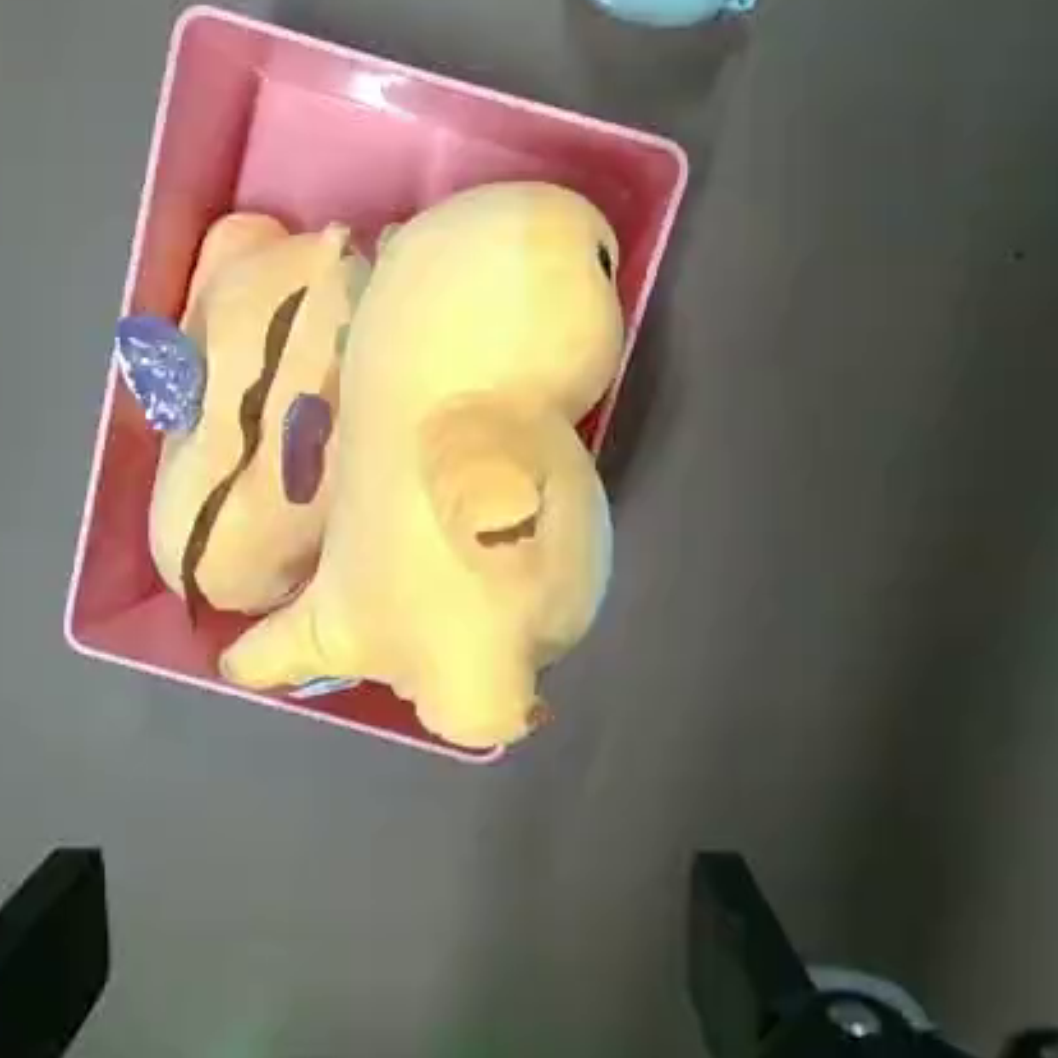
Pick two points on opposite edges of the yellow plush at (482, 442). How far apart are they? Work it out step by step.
True size ≈ 22.6 cm
Endpoints: (390, 684), (577, 197)
Size in pixels = √((577 - 390)² + (684 - 197)²) = 522 px
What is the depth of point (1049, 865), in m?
0.638
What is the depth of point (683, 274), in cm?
55.8
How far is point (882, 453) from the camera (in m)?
0.577
